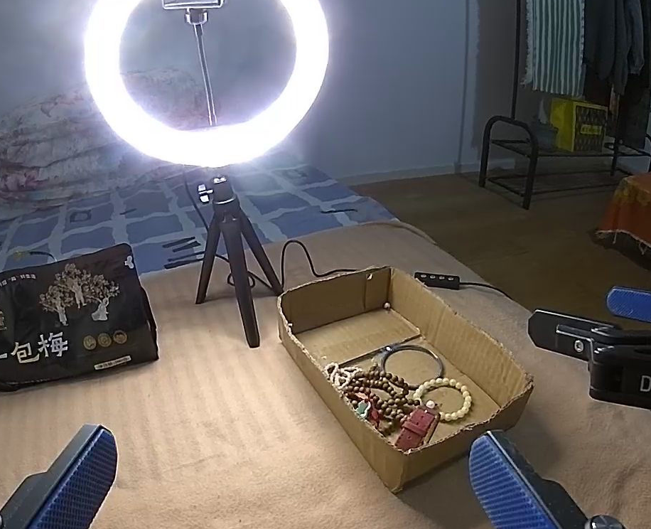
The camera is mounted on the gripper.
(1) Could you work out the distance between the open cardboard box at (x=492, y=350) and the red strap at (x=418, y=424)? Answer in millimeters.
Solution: Somewhere around 146 millimeters.
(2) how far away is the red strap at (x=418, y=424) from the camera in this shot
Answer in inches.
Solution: The camera is 13.2 inches from the red strap at (x=418, y=424).
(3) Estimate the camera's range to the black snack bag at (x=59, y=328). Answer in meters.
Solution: Close to 0.441 meters.
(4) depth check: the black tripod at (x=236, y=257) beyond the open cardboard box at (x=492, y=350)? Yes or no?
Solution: yes
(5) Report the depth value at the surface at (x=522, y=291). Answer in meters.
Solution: Estimated at 1.288 meters.
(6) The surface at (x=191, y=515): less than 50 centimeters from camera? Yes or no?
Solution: yes
